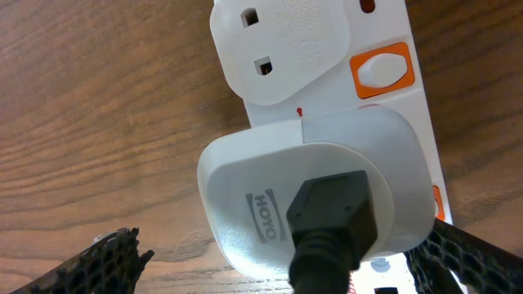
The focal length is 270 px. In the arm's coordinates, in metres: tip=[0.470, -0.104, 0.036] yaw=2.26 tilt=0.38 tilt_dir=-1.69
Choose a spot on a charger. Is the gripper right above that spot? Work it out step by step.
Charger: at (328, 216)
Going straight down, the gripper lands at: (258, 243)
Offset right in the image ≈ 0.024 m
Offset up in the image ≈ 0.031 m
Image right, in the arm's axes = (cos(yaw), sin(yaw)) = (cos(2.26), sin(2.26)) = (-0.636, 0.772)
Image up, in the arm's axes = (-sin(yaw), cos(yaw)) = (-0.772, -0.636)
Move = offset right × image right + offset up × image up = 0.024 × (-0.636, 0.772) + 0.031 × (-0.772, -0.636) = (-0.039, -0.001) m
Target = tip + move = (0.470, -0.104) + (-0.039, -0.001) = (0.431, -0.105) m
Length of the move = √((-0.039)² + (-0.001)²) = 0.039 m
Lined up (within 0.02 m)? 0.039 ≥ 0.02, so no
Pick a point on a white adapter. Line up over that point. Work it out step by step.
White adapter: at (244, 188)
Going straight down, the gripper lands at: (258, 243)
Offset right in the image ≈ 0.000 m
Offset up in the image ≈ 0.025 m
Image right, in the arm's axes = (cos(yaw), sin(yaw)) = (cos(2.26), sin(2.26)) = (-0.636, 0.772)
Image up, in the arm's axes = (-sin(yaw), cos(yaw)) = (-0.772, -0.636)
Move = offset right × image right + offset up × image up = 0.000 × (-0.636, 0.772) + 0.025 × (-0.772, -0.636) = (-0.019, -0.016) m
Target = tip + move = (0.470, -0.104) + (-0.019, -0.016) = (0.451, -0.120) m
Length of the move = √((-0.019)² + (-0.016)²) = 0.025 m
Lined up before moving (within 0.02 m)? 0.025 ≥ 0.02, so no
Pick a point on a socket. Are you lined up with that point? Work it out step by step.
Socket: at (417, 114)
Going straight down, the gripper lands at: (258, 243)
Offset right in the image ≈ 0.053 m
Offset up in the image ≈ 0.046 m
Image right, in the arm's axes = (cos(yaw), sin(yaw)) = (cos(2.26), sin(2.26)) = (-0.636, 0.772)
Image up, in the arm's axes = (-sin(yaw), cos(yaw)) = (-0.772, -0.636)
Move = offset right × image right + offset up × image up = 0.053 × (-0.636, 0.772) + 0.046 × (-0.772, -0.636) = (-0.069, 0.012) m
Target = tip + move = (0.470, -0.104) + (-0.069, 0.012) = (0.401, -0.092) m
Length of the move = √((-0.069)² + 0.012²) = 0.070 m
Lined up (within 0.02 m)? 0.070 ≥ 0.02, so no
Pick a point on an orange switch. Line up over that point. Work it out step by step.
Orange switch: at (382, 69)
Going straight down, the gripper lands at: (258, 243)
Offset right in the image ≈ 0.039 m
Offset up in the image ≈ 0.062 m
Image right, in the arm's axes = (cos(yaw), sin(yaw)) = (cos(2.26), sin(2.26)) = (-0.636, 0.772)
Image up, in the arm's axes = (-sin(yaw), cos(yaw)) = (-0.772, -0.636)
Move = offset right × image right + offset up × image up = 0.039 × (-0.636, 0.772) + 0.062 × (-0.772, -0.636) = (-0.073, -0.009) m
Target = tip + move = (0.470, -0.104) + (-0.073, -0.009) = (0.397, -0.113) m
Length of the move = √((-0.073)² + (-0.009)²) = 0.074 m
Lined up before moving (within 0.02 m)? 0.074 ≥ 0.02, so no
